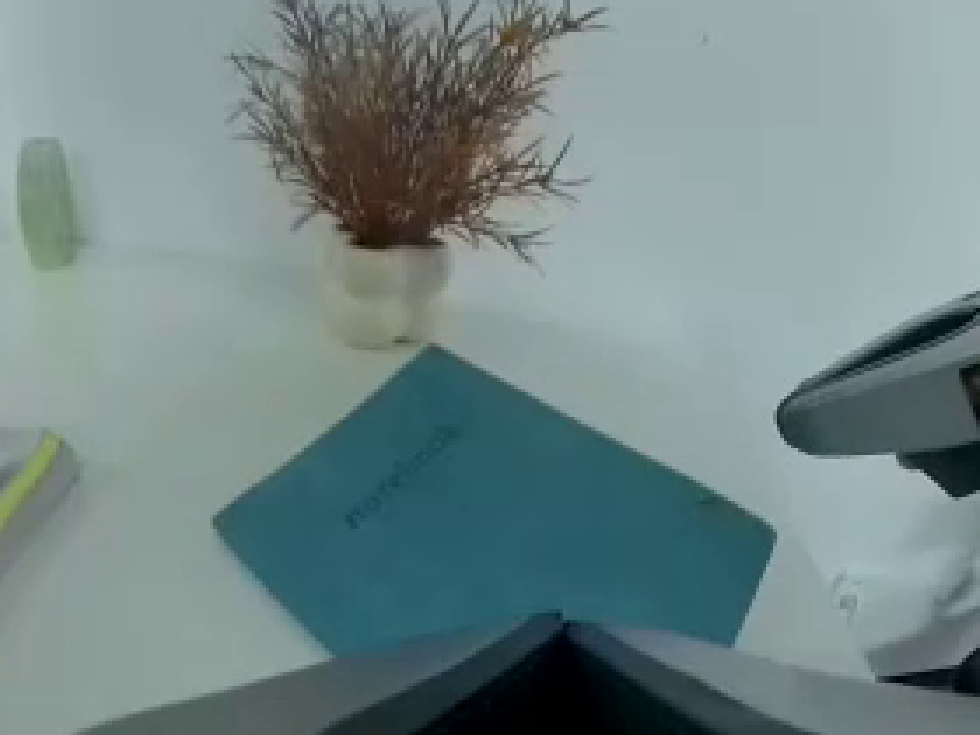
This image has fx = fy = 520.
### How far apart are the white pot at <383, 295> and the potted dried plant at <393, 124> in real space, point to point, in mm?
My estimate is 124 millimetres.

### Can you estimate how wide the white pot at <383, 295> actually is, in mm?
It measures about 89 millimetres.

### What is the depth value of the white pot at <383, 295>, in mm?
I'd say 380 millimetres.

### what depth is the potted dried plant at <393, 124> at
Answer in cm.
It's roughly 33.9 centimetres from the lens.

